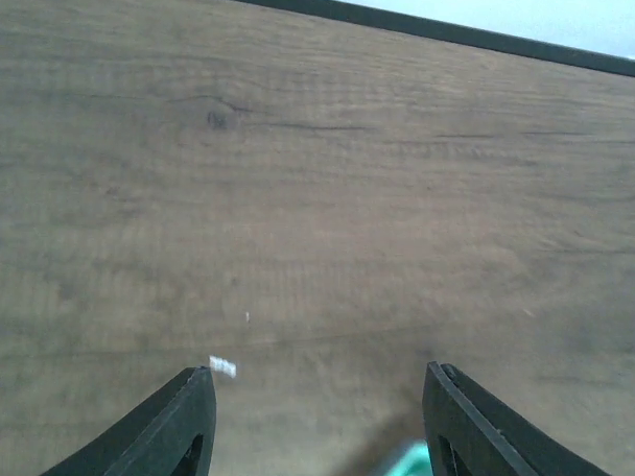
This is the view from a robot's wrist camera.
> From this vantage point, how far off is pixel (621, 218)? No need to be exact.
33 cm
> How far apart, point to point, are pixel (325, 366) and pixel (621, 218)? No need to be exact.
28 cm
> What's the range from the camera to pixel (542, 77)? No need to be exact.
35 cm
